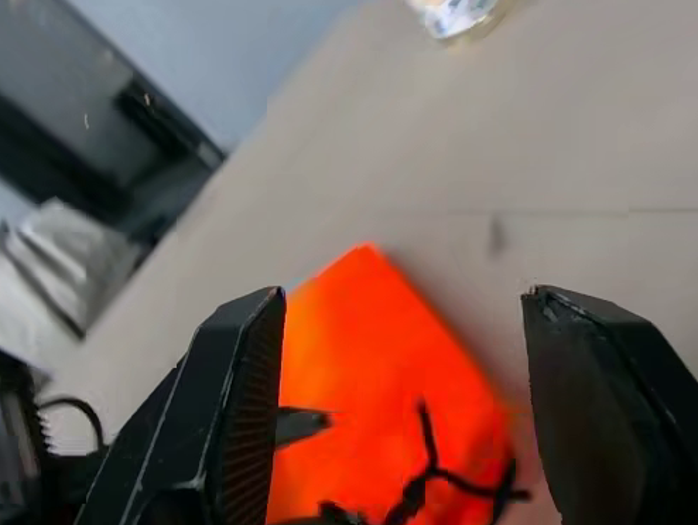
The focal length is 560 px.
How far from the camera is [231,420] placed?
0.209 feet

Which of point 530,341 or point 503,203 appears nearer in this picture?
point 530,341

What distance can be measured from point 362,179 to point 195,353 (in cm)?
36.0

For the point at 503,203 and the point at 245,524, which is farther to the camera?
the point at 503,203

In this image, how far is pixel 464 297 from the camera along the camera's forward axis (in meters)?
0.27

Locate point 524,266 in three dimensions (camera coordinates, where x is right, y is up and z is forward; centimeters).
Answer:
(8.0, -0.2, 25.2)

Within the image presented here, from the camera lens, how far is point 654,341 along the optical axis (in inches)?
2.80

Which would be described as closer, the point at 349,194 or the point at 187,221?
the point at 349,194

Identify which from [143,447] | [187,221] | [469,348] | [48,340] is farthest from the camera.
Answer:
[48,340]

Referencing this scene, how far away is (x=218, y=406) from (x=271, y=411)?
0.02 metres

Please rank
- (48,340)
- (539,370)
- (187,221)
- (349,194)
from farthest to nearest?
(48,340), (187,221), (349,194), (539,370)

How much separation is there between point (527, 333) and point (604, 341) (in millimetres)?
29

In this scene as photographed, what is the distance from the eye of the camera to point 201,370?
0.227 feet

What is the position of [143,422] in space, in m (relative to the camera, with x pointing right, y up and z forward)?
(-0.024, -0.019, 0.065)

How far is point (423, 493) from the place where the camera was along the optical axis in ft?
0.59

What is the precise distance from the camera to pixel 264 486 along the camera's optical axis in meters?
0.08

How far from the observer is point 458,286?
10.78 inches

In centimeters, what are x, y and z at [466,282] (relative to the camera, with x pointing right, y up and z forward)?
(5.7, -1.0, 27.1)

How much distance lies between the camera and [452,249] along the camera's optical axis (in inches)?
11.59

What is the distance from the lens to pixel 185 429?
0.202ft

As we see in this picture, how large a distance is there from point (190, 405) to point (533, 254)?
8.48 inches

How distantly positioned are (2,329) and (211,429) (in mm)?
1312
